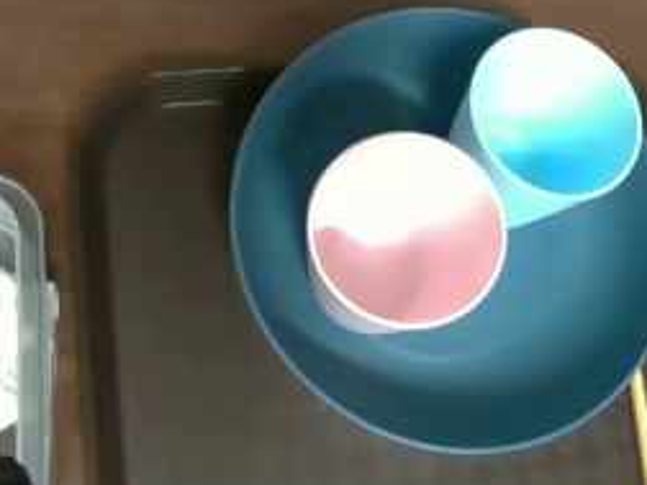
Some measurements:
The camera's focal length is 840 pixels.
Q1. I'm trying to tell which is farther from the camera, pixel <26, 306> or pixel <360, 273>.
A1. Pixel <360, 273>

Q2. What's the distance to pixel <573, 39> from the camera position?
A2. Approx. 344 millimeters

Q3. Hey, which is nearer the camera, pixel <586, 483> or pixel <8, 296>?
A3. Pixel <8, 296>

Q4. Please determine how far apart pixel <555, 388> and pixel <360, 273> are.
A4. Approx. 107 millimeters

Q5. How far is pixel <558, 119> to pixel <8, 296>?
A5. Approx. 241 millimeters

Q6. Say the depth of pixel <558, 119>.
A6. Approx. 371 millimeters

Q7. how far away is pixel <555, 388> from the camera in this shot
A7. Approx. 367 millimeters

